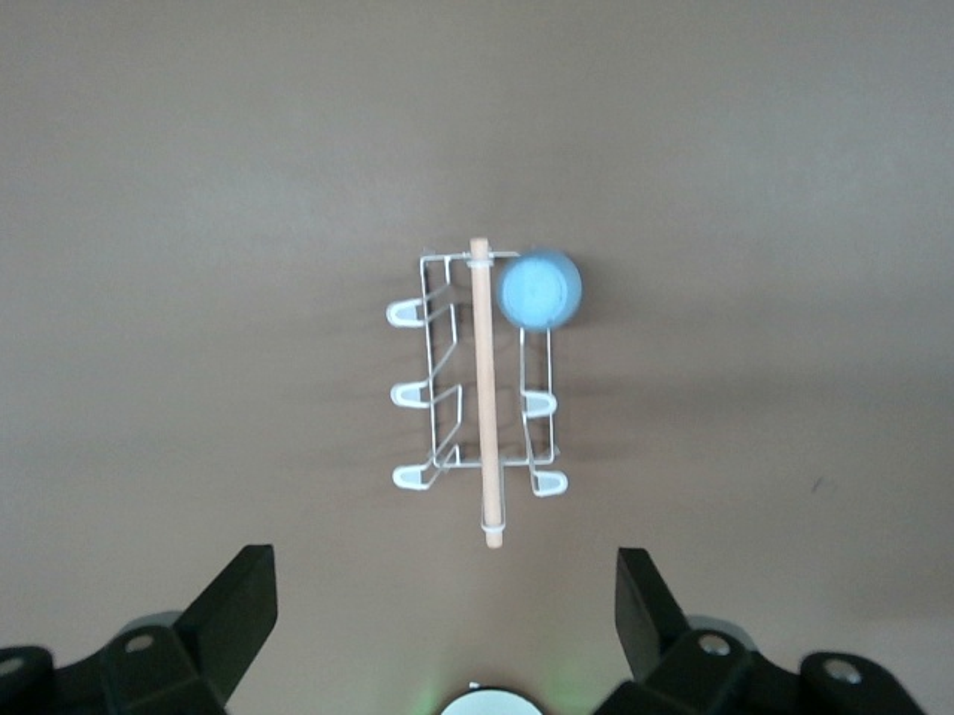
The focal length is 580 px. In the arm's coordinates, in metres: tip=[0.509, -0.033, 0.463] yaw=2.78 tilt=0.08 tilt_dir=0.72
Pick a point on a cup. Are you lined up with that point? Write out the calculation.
Cup: at (538, 289)
Spot straight below the gripper: (482, 384)
Gap right in the picture ≈ 0.044 m
Gap up in the picture ≈ 0.072 m
Picture right, in the arm's axes = (cos(yaw), sin(yaw)) = (cos(2.78), sin(2.78)) = (-0.935, 0.354)
Picture up, in the arm's axes = (-sin(yaw), cos(yaw)) = (-0.354, -0.935)
Move = gap right * picture right + gap up * picture up = 0.044 * (-0.935, 0.354) + 0.072 * (-0.354, -0.935) = (-0.067, -0.052) m
Target = tip + move = (0.509, -0.033) + (-0.067, -0.052) = (0.442, -0.085) m
Length of the move = sqrt((-0.067)^2 + (-0.052)^2) = 0.085 m
Lined up (within 0.02 m)? 0.085 >= 0.02, so no
